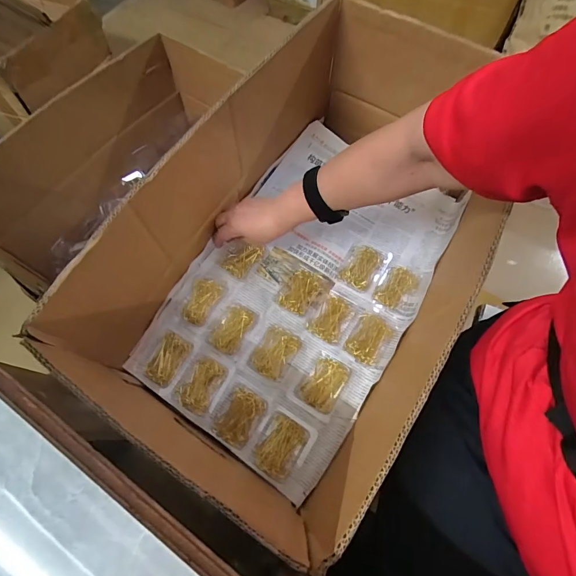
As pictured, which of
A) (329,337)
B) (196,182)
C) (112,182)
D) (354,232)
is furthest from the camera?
(112,182)

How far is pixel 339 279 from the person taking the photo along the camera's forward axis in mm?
596

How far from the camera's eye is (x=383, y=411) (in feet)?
1.464

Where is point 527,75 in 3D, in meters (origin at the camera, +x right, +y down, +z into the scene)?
(0.149, -0.132, 0.220)

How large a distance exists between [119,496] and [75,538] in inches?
1.07

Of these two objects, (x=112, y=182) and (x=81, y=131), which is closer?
(x=81, y=131)

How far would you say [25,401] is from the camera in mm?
244

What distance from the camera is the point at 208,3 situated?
6.285ft

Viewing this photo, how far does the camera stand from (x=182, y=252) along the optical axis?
52.8 cm

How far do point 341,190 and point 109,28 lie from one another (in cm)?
205.2

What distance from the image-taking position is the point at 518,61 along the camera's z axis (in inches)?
9.23

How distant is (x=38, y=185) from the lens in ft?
2.594

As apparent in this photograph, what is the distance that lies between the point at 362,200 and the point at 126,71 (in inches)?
29.31

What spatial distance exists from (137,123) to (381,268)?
0.780m

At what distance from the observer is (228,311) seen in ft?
1.864

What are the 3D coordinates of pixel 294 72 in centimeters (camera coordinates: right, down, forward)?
(1.0, -33.8, 54.4)

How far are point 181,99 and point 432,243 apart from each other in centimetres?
83.2

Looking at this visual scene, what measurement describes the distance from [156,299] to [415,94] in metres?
0.518

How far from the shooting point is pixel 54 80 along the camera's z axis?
38.28 inches

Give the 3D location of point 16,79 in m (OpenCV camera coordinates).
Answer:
(-0.724, -0.556, 0.911)

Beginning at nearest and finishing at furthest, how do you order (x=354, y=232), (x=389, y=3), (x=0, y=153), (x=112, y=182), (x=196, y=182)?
1. (x=196, y=182)
2. (x=354, y=232)
3. (x=0, y=153)
4. (x=112, y=182)
5. (x=389, y=3)

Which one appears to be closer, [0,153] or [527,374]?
[527,374]

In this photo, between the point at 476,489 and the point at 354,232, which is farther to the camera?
the point at 354,232
